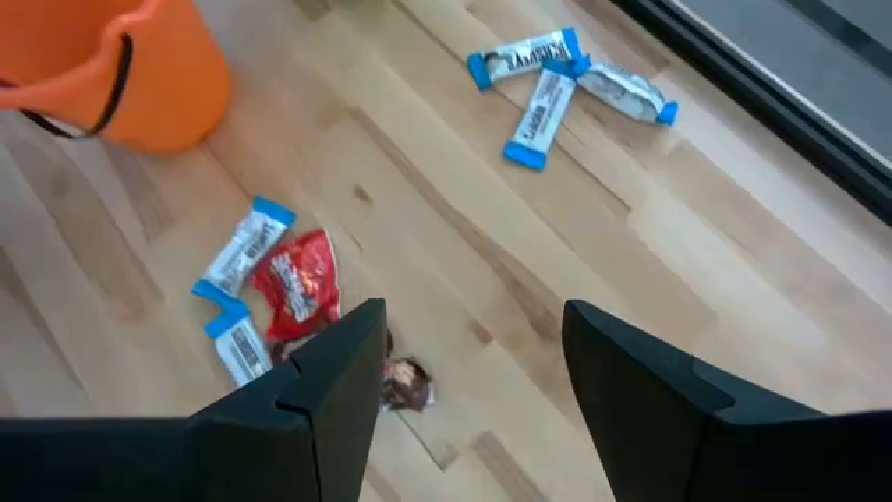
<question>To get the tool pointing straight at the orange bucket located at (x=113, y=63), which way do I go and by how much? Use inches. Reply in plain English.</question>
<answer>8.0 inches to the left and 2.5 inches up in the tool frame.</answer>
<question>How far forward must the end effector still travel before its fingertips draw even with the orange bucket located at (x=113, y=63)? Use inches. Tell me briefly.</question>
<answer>7.3 inches along the approach axis.</answer>
